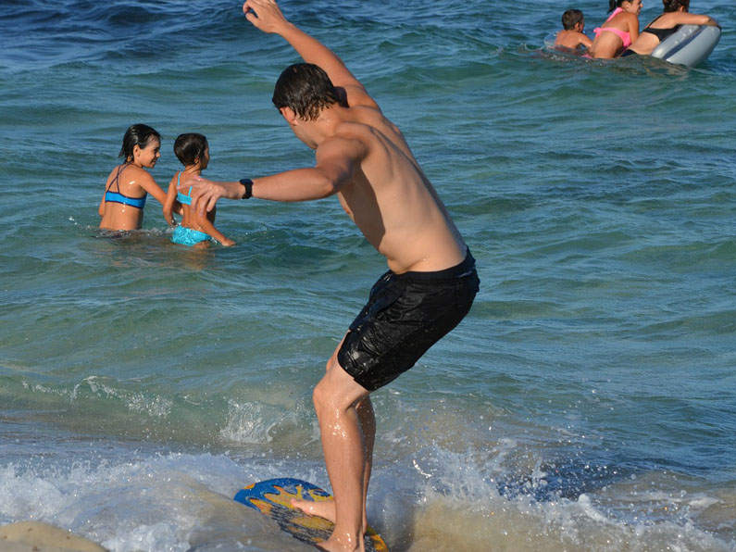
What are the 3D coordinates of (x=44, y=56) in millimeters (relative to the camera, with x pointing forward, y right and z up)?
(38602, -6216, 4212)

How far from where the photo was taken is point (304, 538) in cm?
833

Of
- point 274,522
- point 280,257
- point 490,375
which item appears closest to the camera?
point 274,522

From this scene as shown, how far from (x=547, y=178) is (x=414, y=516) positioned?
1457 cm

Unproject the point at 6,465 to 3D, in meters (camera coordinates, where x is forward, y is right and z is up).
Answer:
(9.88, -1.78, -0.93)

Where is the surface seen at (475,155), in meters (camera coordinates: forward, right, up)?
(25.76, 1.38, 1.55)

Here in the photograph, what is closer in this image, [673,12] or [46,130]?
[46,130]

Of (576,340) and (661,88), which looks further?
(661,88)

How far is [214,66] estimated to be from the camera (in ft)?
121

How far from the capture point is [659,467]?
10585 mm

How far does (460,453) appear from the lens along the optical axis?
10.8m

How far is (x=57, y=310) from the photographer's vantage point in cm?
1497

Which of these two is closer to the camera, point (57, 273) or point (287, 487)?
point (287, 487)

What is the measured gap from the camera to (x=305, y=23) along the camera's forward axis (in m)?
43.7

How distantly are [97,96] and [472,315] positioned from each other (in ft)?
58.5

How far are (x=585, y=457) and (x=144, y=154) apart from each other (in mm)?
8477

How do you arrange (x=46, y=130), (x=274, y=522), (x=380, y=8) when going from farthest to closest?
(x=380, y=8)
(x=46, y=130)
(x=274, y=522)

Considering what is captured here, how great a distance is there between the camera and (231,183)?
6.78m

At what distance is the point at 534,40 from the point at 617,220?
2052cm

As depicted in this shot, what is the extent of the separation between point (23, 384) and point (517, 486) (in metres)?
3.99

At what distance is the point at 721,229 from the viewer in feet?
64.7

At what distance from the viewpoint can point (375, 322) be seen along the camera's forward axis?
26.6ft

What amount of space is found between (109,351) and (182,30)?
29737mm
